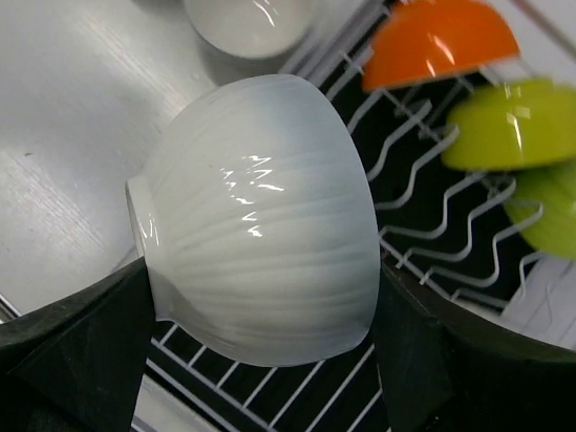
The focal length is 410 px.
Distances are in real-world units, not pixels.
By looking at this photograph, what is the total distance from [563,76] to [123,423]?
1.782 feet

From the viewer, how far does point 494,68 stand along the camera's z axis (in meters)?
0.448

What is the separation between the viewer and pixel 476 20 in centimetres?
28.2

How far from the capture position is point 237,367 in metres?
0.353

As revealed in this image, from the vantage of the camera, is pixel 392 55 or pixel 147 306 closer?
pixel 147 306

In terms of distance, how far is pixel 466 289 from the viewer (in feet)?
1.270

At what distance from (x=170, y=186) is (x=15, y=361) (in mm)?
75

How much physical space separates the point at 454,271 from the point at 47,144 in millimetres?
404

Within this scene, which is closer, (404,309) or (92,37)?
(404,309)

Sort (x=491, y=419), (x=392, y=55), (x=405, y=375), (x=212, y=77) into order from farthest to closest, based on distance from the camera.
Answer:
(x=212, y=77)
(x=392, y=55)
(x=405, y=375)
(x=491, y=419)

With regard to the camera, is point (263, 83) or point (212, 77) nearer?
point (263, 83)

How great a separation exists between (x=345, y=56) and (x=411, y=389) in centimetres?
33.5

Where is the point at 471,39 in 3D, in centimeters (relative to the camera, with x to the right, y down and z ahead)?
(12.3, -11.8, 27.6)

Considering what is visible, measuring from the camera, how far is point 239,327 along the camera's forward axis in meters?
0.126

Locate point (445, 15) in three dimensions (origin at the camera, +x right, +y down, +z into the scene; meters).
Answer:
(0.108, -0.138, 0.283)

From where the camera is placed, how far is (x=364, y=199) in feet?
0.416

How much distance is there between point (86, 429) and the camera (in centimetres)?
9.0

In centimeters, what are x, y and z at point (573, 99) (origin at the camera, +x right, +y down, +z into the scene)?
(20.6, -8.4, 29.9)

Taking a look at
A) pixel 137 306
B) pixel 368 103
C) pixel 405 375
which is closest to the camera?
pixel 405 375

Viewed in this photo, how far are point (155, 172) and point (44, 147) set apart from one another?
1.038 ft

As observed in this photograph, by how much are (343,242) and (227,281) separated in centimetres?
3.6

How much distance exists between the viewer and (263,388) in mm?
357

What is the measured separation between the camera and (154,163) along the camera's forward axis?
142mm
